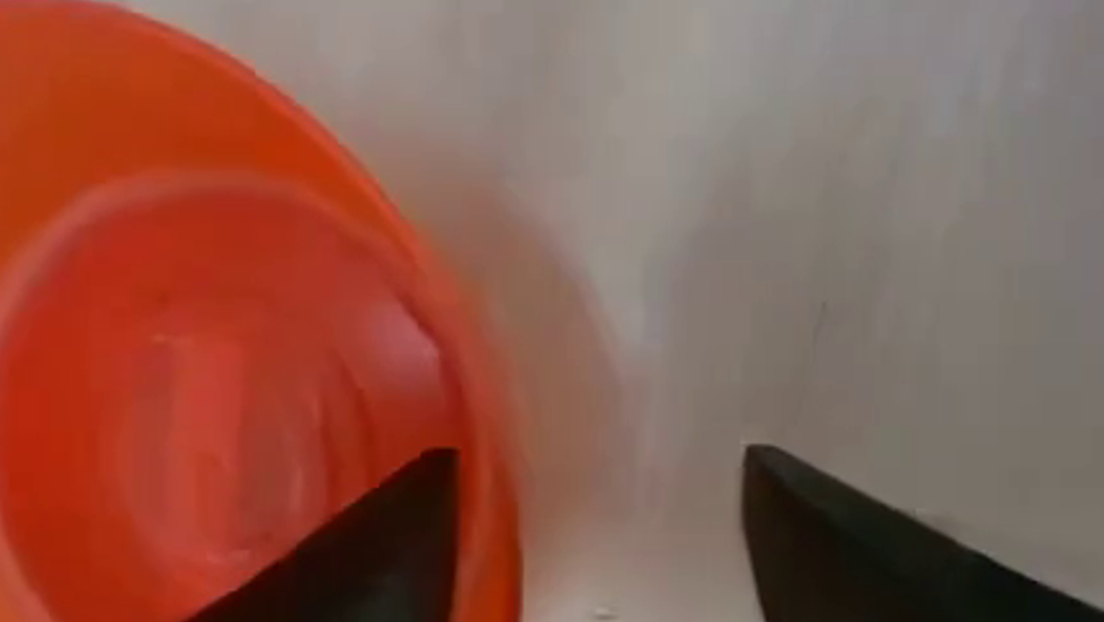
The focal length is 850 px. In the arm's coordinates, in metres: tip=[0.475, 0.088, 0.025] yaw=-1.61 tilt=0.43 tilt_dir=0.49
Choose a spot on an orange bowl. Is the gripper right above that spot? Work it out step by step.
Orange bowl: pixel (107, 341)
Spot straight below the gripper: (634, 475)
Gap right in the picture ≈ -0.086 m
Gap up in the picture ≈ 0.021 m
Picture right, in the arm's axes = (cos(yaw), sin(yaw)) = (cos(-1.61), sin(-1.61)) = (-0.039, -0.999)
Picture up, in the arm's axes = (-sin(yaw), cos(yaw)) = (0.999, -0.039)
Move = gap right × picture right + gap up × picture up = -0.086 × (-0.039, -0.999) + 0.021 × (0.999, -0.039) = (0.024, 0.085) m
Goal = tip + move = (0.475, 0.088) + (0.024, 0.085) = (0.499, 0.173) m
Length of the move = √(0.024² + 0.085²) = 0.088 m
Lined up (within 0.02 m)? 0.088 ≥ 0.02, so no
